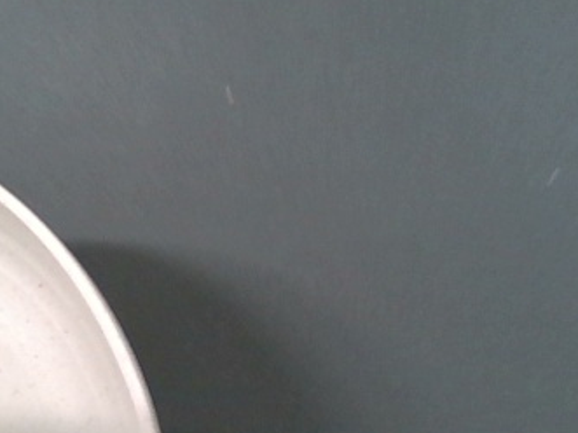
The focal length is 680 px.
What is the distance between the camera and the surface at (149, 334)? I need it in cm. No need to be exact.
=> 23
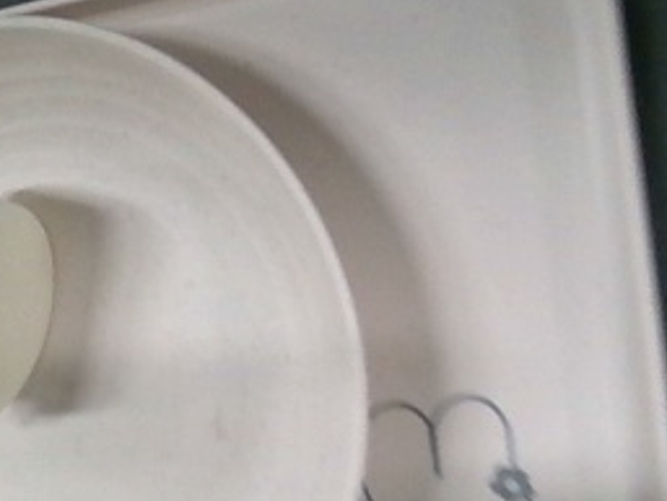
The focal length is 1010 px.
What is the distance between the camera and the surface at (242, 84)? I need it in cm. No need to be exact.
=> 27
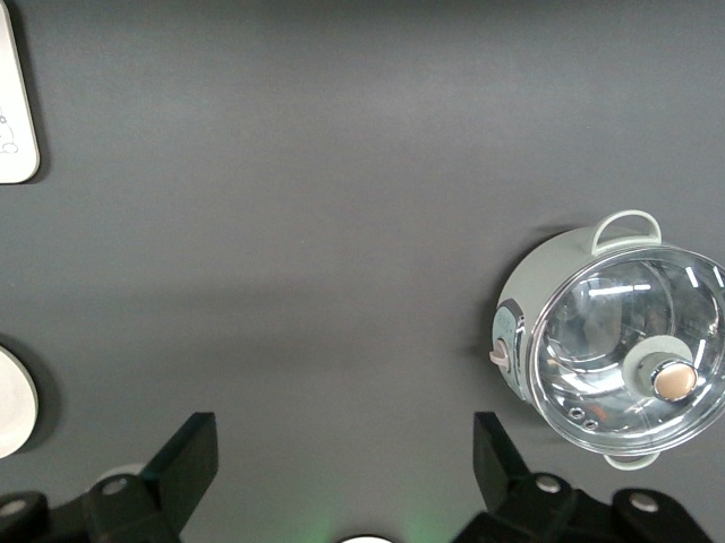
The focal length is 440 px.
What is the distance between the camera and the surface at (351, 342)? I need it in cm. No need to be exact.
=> 60
